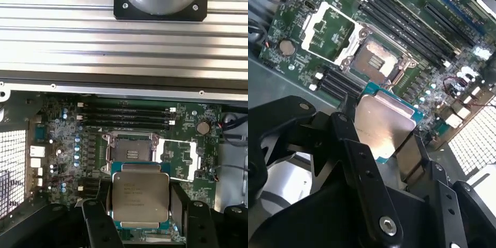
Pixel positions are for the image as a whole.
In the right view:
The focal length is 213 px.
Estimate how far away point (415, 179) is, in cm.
12.2
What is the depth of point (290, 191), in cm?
39.3
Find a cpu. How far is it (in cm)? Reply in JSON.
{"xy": [384, 127], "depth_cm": 14.4}
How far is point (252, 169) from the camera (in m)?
0.06
